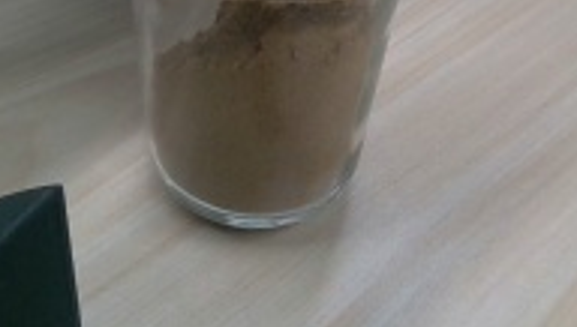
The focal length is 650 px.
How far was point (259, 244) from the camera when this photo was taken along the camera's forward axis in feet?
0.564

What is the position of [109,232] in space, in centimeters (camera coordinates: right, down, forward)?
(-4.6, 1.8, 17.1)

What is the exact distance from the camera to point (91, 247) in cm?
16.7

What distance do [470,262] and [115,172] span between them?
0.100m

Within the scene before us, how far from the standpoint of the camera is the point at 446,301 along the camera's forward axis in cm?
16.2

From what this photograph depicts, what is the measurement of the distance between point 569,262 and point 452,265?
0.033m

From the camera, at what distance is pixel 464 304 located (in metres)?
0.162

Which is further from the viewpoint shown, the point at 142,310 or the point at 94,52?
the point at 94,52

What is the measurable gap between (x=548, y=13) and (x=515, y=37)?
0.086ft

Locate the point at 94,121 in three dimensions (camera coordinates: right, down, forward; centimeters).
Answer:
(-5.8, -1.3, 20.0)

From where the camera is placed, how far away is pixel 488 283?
166 mm

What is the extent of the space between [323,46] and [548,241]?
0.089 m

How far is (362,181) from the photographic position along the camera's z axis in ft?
0.625

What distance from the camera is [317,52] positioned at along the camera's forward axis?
0.453ft

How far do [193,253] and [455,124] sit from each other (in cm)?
9.6

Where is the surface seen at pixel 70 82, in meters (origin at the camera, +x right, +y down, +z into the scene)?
(-0.070, -0.026, 0.212)

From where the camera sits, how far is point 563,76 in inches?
9.14

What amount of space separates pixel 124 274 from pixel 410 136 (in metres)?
0.096

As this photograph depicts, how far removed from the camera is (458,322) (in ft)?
0.518
